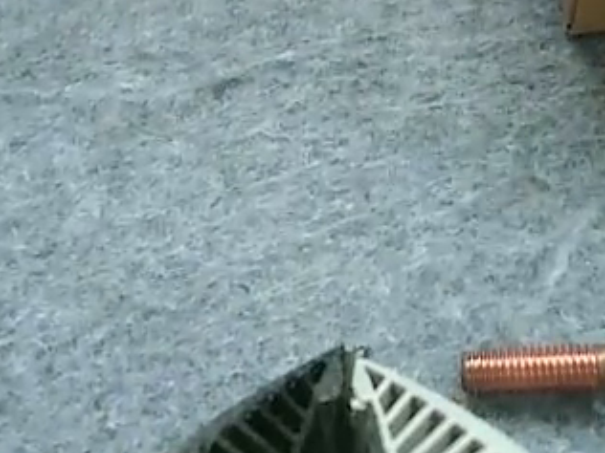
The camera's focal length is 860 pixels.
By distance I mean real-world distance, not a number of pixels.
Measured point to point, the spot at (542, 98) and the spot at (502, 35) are 19 millimetres apart.
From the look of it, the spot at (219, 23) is 218 millimetres from the camera.
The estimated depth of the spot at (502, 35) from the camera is 199 millimetres.
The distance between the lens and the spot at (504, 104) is 192 millimetres.
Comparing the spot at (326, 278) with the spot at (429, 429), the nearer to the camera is the spot at (429, 429).
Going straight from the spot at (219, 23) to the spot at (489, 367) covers 109 millimetres.
